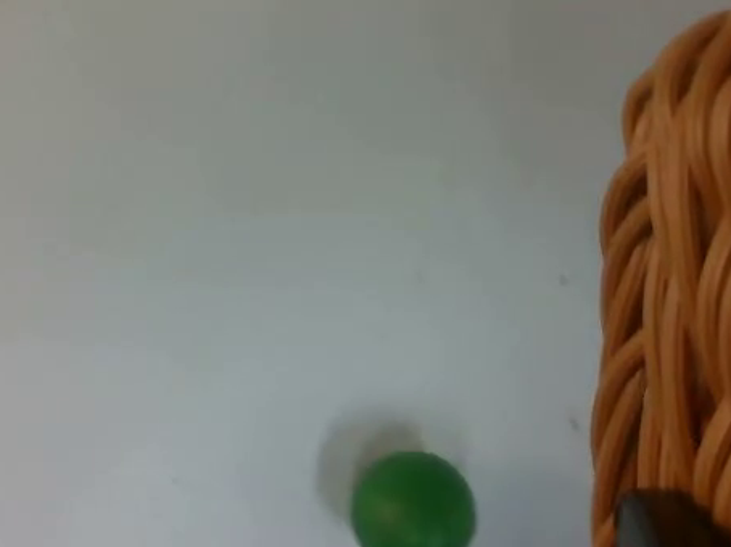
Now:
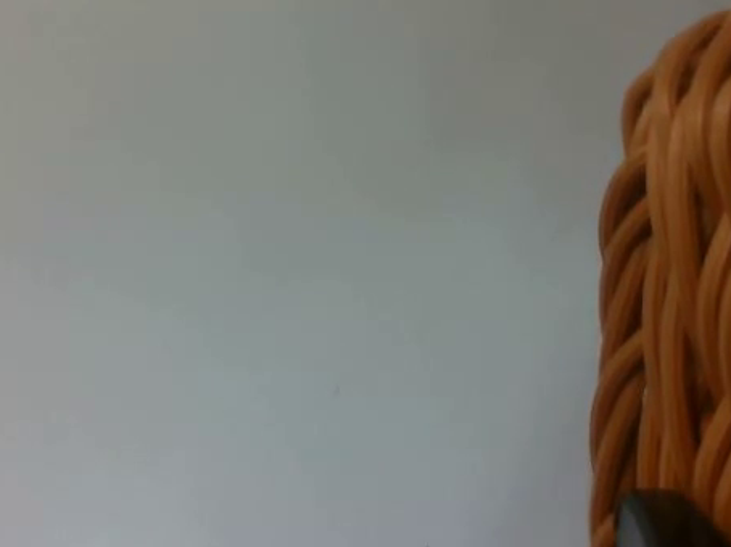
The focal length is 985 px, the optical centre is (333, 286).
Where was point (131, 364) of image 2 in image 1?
out of view
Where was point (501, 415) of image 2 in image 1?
[224, 300]
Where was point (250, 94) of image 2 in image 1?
out of view
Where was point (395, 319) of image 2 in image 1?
[46, 223]
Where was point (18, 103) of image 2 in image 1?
out of view
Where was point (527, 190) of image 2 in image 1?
[180, 31]
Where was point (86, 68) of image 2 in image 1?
out of view
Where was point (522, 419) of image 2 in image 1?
[252, 297]
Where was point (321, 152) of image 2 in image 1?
out of view
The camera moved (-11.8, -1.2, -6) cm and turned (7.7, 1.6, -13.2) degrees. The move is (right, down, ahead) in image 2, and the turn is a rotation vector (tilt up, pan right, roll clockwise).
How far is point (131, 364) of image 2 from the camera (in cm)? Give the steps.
Same point in image 1: out of view, so can't triangulate
Depth ~ 32.6 cm
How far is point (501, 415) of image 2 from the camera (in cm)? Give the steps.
Same point in image 1: (224, 300)
Lens distortion: small
With the camera's turn undone = (224, 300) rotated by (-7.7, -1.6, 13.2) degrees = (179, 404)
Shift in x = 179 - 501 = -322 px
Pixels from centre = 179 - 333 = -154 px
Depth = (focal length * move right - pixels from centre * move ahead) / shift = (985 * (-11.8) - (-154) * (-6)) / (-322) = (-11623 - 924) / (-322) = -12547 / (-322) = 39.0 cm
